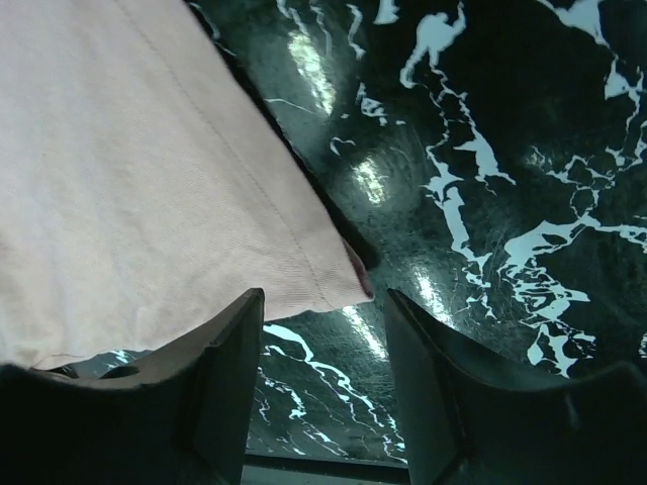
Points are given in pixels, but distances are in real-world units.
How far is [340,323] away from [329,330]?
10 millimetres

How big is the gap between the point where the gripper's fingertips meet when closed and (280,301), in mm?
47

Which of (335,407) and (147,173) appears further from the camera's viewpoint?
(335,407)

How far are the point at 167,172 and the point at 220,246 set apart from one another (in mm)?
42

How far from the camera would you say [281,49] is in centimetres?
11.7

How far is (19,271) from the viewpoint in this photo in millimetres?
247

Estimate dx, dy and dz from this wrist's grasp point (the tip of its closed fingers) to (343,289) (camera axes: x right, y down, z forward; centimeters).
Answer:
(0.8, -0.2, 1.4)

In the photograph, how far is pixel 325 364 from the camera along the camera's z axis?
0.774ft

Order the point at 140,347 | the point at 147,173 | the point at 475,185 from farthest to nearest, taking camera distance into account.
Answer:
1. the point at 140,347
2. the point at 147,173
3. the point at 475,185

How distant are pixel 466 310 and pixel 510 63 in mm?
103

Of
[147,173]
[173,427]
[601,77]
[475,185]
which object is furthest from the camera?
[147,173]

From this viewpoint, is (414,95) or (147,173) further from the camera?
(147,173)

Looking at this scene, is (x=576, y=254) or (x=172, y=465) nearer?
(x=172, y=465)

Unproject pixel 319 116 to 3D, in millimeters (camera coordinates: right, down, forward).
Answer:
(-2, -42, 128)

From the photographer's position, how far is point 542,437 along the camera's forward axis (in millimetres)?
48

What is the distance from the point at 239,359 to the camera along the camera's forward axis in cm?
11.0

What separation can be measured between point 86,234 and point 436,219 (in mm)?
176

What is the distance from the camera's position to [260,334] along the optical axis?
0.144 m

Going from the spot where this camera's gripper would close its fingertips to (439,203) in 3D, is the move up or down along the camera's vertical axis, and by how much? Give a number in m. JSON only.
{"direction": "up", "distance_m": 0.034}

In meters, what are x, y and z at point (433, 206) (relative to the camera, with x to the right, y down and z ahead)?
(0.037, -0.014, 0.140)

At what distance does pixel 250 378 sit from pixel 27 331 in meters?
0.277

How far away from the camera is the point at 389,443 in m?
0.290

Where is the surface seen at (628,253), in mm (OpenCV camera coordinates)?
(101, 2, 131)

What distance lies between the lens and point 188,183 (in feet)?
0.538

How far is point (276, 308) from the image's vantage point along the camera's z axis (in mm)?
194

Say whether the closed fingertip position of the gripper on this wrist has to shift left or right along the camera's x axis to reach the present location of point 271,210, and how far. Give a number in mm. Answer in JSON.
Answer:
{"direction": "left", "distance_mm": 21}

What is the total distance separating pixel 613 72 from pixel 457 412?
9.3cm
